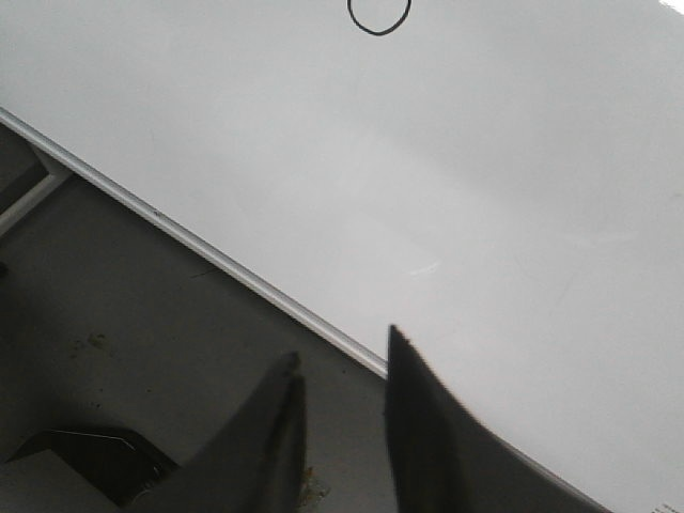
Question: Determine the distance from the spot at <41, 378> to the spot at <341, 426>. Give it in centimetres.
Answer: Looks like 63 cm.

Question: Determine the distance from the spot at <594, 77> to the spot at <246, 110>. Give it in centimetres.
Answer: Looks like 26 cm.

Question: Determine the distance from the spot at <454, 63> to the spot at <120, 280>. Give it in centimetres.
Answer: Looks like 105 cm.

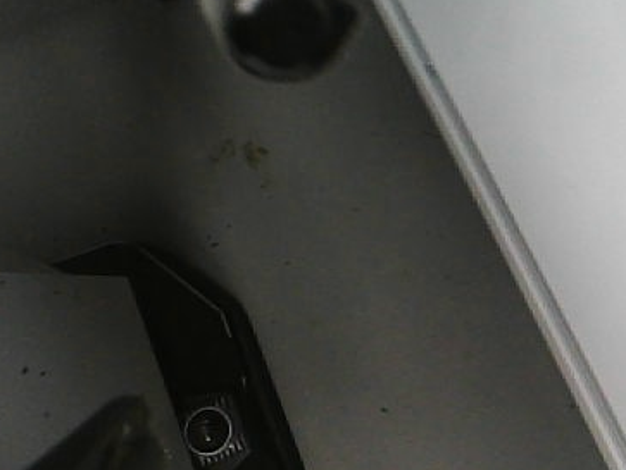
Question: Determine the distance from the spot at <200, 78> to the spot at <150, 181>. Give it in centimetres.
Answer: Looks like 16 cm.

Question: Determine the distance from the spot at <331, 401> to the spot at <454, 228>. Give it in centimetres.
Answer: Looks like 27 cm.

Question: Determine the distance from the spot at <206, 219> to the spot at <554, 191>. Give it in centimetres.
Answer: Looks like 79 cm.

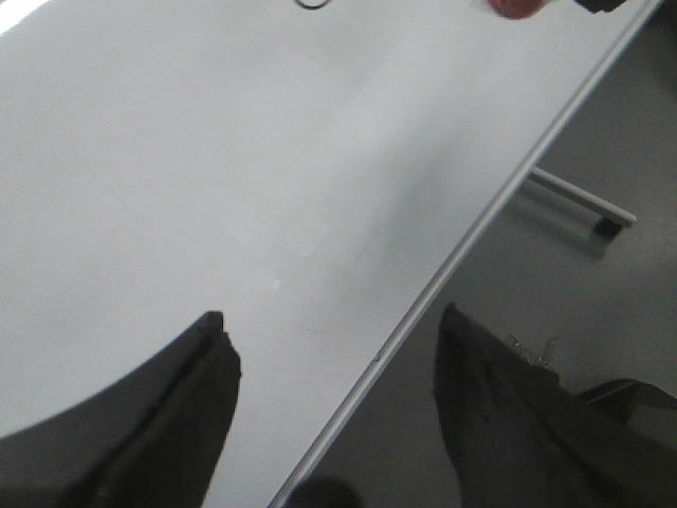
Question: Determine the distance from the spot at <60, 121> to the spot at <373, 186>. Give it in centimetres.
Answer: Looks like 22 cm.

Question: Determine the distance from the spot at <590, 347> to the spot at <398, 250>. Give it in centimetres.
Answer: Looks like 86 cm.

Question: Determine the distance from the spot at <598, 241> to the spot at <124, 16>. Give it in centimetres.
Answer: Looks like 118 cm.

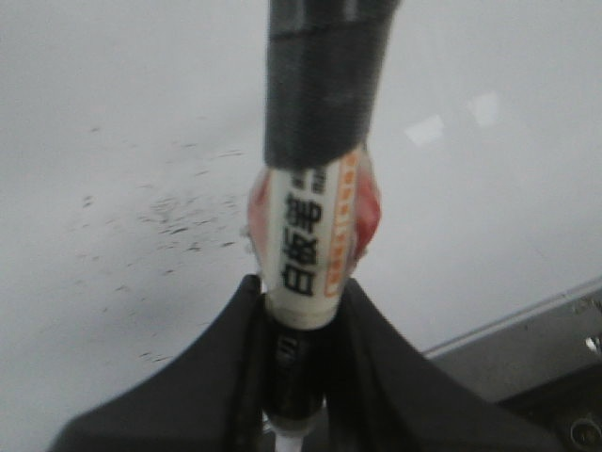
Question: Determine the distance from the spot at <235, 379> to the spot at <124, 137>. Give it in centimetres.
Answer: Looks like 18 cm.

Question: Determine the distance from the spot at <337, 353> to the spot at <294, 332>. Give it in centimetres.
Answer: Looks like 1 cm.

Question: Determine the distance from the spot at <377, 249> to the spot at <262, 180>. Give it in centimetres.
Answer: Looks like 22 cm.

